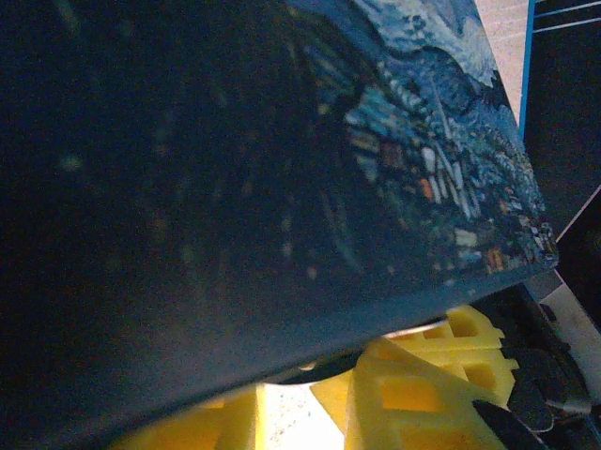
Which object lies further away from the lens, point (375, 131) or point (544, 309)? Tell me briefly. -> The farther one is point (544, 309).
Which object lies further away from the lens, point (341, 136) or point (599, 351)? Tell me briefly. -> The farther one is point (599, 351).
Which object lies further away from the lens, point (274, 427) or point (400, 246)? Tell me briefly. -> The farther one is point (274, 427).
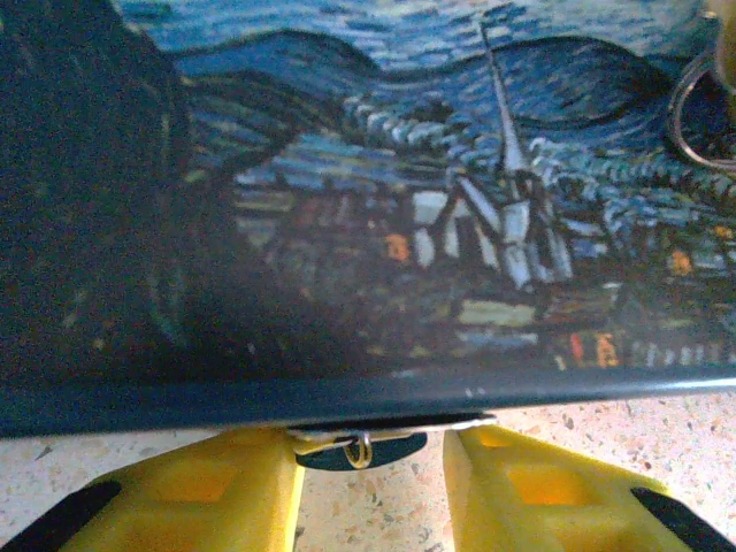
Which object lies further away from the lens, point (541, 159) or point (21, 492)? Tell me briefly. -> The farther one is point (21, 492).
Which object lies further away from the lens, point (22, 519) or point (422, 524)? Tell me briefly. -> The farther one is point (422, 524).
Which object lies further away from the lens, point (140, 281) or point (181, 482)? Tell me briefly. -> The farther one is point (181, 482).
